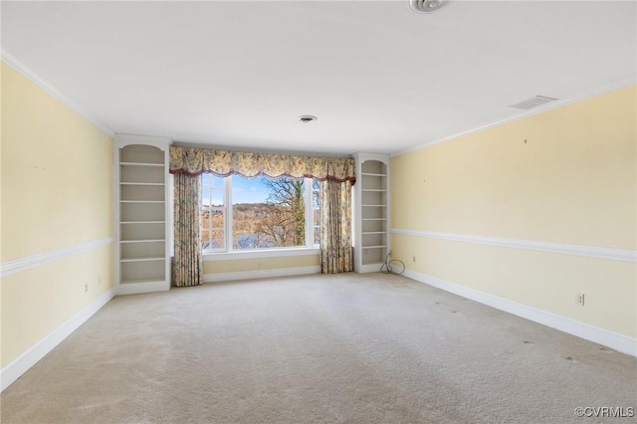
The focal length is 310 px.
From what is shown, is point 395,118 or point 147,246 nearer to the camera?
point 395,118

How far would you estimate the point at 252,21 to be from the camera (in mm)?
1895

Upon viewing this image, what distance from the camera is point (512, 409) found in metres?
1.99

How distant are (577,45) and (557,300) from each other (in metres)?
2.53

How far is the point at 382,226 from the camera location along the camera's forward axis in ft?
21.6

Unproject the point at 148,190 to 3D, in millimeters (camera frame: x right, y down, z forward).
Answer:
(-2777, -350, 5008)

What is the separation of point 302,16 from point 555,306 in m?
3.77

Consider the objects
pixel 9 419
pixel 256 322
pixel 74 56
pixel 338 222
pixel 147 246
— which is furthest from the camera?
pixel 338 222

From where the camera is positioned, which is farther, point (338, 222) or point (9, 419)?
point (338, 222)

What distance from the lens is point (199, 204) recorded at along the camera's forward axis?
5258 mm

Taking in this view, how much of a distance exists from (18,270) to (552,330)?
499 cm

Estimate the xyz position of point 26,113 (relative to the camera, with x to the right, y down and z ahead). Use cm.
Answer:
(-242, -81, 254)

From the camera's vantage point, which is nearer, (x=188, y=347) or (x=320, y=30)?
(x=320, y=30)

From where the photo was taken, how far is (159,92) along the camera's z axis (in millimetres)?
2994

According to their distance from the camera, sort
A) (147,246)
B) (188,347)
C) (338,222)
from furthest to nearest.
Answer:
(338,222) → (147,246) → (188,347)

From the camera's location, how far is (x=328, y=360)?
2623 millimetres

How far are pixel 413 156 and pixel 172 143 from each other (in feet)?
14.0

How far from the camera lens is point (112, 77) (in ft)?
8.73

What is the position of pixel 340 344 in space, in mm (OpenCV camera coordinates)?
(214, 1272, 2930)

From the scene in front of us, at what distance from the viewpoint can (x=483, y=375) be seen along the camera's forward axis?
238cm

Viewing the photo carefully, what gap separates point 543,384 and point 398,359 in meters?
1.04

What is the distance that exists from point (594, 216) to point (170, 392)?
4031 mm

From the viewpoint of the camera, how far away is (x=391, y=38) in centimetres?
208
